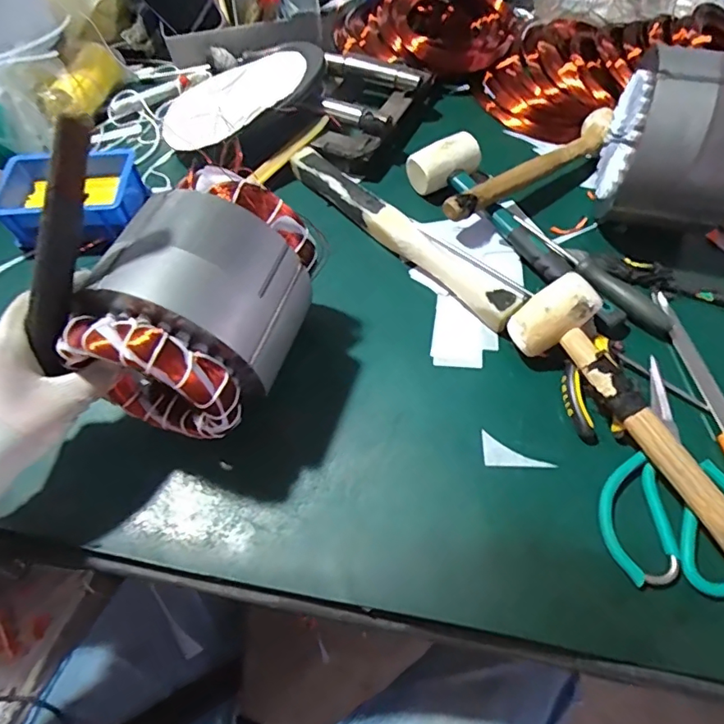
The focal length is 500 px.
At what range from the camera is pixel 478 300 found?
0.475 metres

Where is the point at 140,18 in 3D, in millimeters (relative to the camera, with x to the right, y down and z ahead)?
(-294, -457, 671)

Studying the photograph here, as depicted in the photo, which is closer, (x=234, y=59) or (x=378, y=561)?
(x=378, y=561)

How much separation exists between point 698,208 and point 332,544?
0.447 m

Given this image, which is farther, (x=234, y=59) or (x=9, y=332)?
(x=234, y=59)

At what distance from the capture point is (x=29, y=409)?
0.338m

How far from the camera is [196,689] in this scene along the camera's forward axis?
0.531 meters

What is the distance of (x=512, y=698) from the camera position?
458mm

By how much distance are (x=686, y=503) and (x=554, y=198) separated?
14.20 inches

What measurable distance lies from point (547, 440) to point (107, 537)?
1.188 feet

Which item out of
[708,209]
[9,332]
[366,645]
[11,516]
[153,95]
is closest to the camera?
[9,332]

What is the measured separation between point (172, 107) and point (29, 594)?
840 mm

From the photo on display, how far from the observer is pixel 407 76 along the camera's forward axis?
0.632 m

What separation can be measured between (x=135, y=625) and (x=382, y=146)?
1.981 feet

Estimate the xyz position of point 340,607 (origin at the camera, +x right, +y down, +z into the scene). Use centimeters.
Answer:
(-1.6, 17.8, 36.6)

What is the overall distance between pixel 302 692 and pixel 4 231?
98.3 centimetres

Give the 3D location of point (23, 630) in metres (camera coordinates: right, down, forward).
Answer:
(-0.595, 0.473, 0.887)

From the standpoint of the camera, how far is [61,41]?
610 mm

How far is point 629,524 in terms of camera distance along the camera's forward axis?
38.1 cm

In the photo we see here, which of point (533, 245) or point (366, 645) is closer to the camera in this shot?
point (533, 245)

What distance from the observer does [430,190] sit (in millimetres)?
573

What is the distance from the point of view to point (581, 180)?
23.07 inches

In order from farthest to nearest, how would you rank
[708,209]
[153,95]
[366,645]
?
1. [366,645]
2. [153,95]
3. [708,209]
